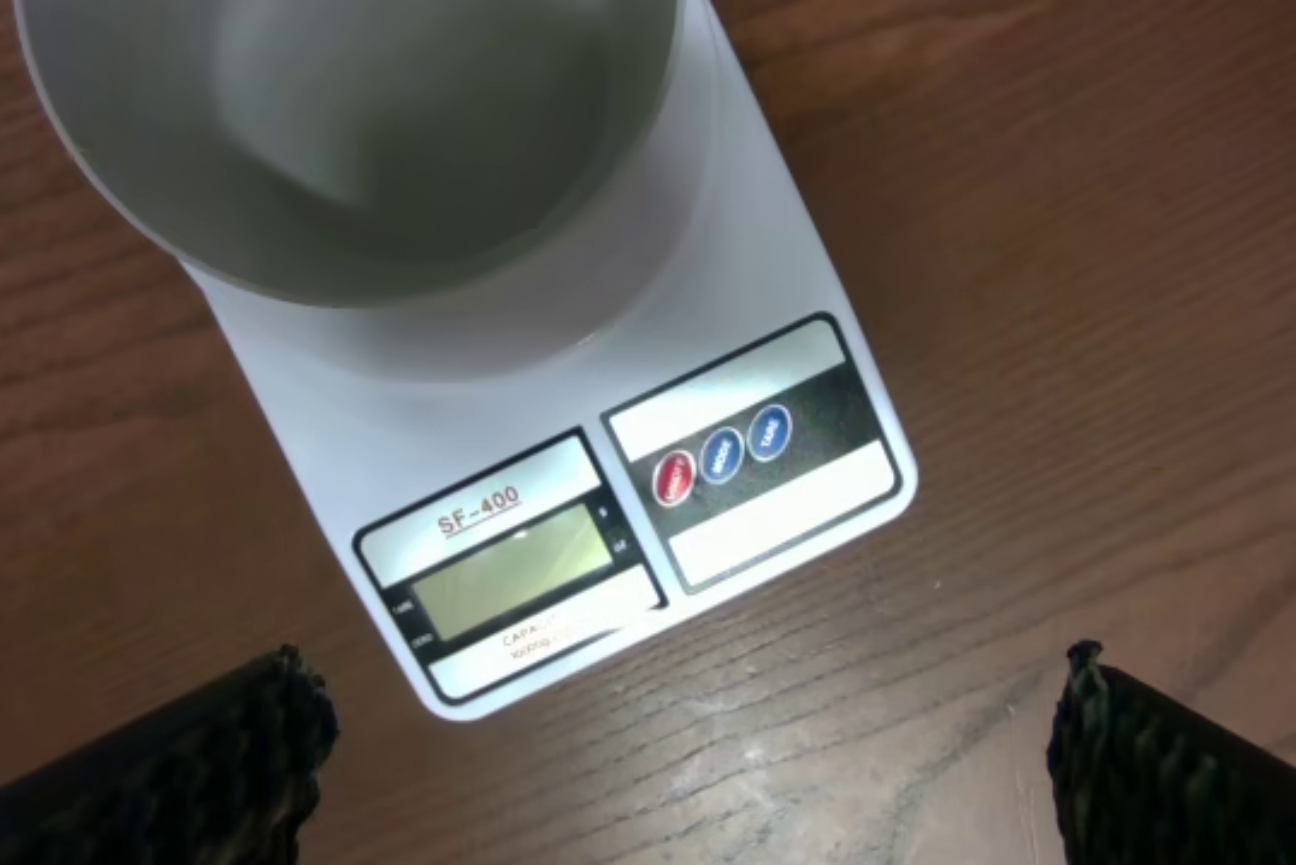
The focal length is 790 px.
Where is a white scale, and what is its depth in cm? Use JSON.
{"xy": [740, 519], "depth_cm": 21.5}
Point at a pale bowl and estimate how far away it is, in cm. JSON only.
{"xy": [379, 143], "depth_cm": 18.5}
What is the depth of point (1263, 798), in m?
0.067
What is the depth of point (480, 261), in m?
0.164
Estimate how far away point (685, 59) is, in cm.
19.0
